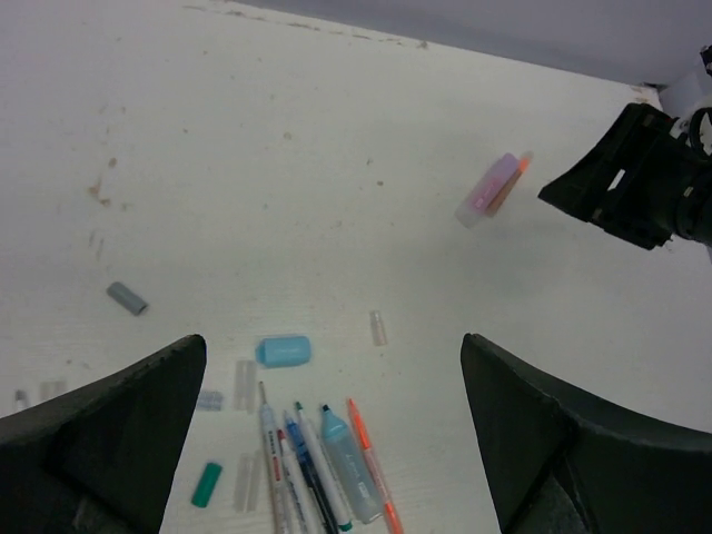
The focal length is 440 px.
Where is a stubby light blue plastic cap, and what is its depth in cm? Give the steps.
Pixel: (283, 352)
Edge pixels: (255, 354), (311, 349)
Size in the image = √((311 − 255)² + (354 − 349)²) = 56 px
True size ≈ 4.8 cm
Depth = focal length × true size ÷ size in the image = 440 × 4.8 ÷ 56 = 37.7 cm
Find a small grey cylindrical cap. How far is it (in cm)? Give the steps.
Pixel: (127, 298)
Edge pixels: (109, 284), (144, 311)
Size in the image = √((144 − 109)² + (311 − 284)²) = 44 px
True size ≈ 3.4 cm
Depth = focal length × true size ÷ size in the image = 440 × 3.4 ÷ 44 = 34.0 cm
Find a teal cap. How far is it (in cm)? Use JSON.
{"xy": [207, 485], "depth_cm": 32.8}
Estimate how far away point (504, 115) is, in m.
0.567
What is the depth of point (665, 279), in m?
0.595
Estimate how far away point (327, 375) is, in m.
0.390
